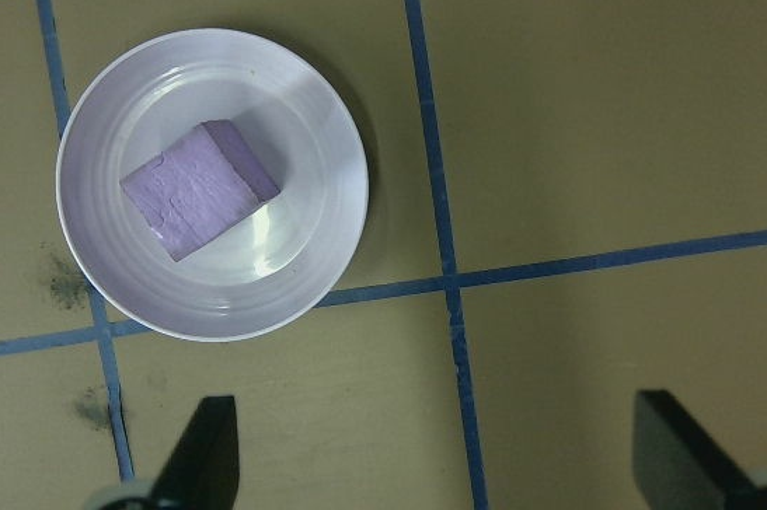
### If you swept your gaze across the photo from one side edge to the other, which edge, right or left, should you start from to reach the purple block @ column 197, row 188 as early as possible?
Left.

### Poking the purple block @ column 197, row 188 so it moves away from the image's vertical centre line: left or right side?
Right.

